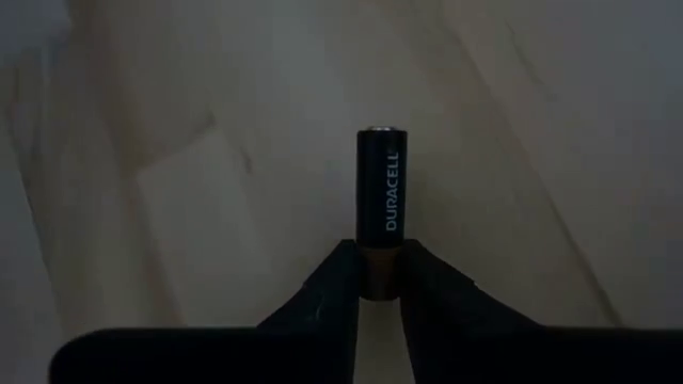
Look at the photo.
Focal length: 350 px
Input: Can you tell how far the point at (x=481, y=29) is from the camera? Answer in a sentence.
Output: Measured from the camera, the point at (x=481, y=29) is 12 cm away.
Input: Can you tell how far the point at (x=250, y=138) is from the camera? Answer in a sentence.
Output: Measured from the camera, the point at (x=250, y=138) is 13 cm away.
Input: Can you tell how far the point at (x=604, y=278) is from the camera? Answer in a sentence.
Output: Measured from the camera, the point at (x=604, y=278) is 10 cm away.
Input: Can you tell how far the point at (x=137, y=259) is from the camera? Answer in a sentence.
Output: Measured from the camera, the point at (x=137, y=259) is 13 cm away.
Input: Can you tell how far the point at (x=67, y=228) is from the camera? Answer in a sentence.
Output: Measured from the camera, the point at (x=67, y=228) is 14 cm away.
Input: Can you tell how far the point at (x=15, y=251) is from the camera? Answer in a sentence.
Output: Measured from the camera, the point at (x=15, y=251) is 15 cm away.
